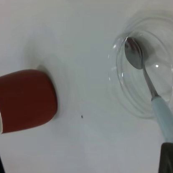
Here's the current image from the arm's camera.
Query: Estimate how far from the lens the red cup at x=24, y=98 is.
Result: 355 mm
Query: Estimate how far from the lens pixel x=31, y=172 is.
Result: 603 mm
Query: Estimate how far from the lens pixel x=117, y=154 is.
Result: 290 mm
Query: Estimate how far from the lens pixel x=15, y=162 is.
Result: 716 mm
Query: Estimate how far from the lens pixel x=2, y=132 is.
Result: 363 mm
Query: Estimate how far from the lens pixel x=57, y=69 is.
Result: 362 mm
